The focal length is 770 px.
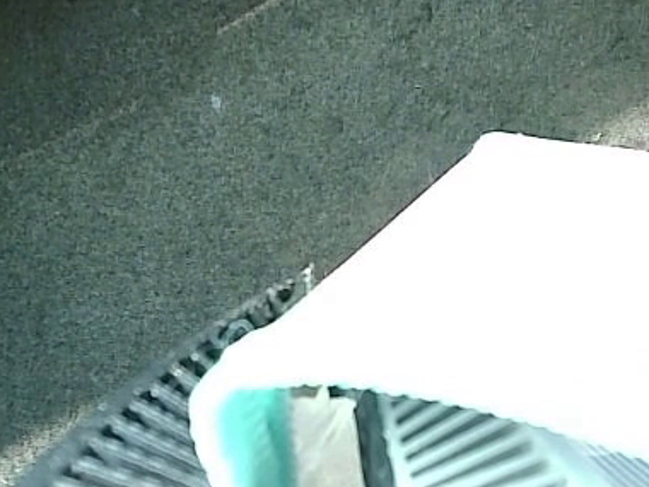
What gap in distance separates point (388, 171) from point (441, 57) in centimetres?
3.5

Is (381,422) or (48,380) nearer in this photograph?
(381,422)

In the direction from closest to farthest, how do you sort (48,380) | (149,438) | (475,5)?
(149,438) < (475,5) < (48,380)

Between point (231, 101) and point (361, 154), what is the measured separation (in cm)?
3.9

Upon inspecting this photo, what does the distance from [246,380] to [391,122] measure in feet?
0.444

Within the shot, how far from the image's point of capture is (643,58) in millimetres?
198

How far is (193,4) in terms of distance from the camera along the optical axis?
20.6 cm

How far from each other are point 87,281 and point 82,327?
0.015 m

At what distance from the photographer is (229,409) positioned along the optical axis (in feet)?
0.291

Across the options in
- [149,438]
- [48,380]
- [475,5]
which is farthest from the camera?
[48,380]

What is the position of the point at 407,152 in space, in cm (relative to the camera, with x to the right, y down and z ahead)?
(2.3, -2.5, 21.3)

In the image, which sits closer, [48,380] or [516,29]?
[516,29]

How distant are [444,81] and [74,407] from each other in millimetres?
149

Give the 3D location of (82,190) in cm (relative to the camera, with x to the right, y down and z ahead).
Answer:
(-6.9, -1.5, 22.6)

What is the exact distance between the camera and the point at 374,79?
0.207 m

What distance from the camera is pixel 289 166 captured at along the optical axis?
218 millimetres

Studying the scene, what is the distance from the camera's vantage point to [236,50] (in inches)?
8.21

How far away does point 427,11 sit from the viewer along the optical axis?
20.0 cm

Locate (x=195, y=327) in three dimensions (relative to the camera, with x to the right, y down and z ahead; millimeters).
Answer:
(-38, 25, 237)

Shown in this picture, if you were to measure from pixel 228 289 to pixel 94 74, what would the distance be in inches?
2.81

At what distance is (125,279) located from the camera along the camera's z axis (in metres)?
0.234

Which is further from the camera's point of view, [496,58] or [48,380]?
[48,380]

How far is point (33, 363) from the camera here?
9.62 inches
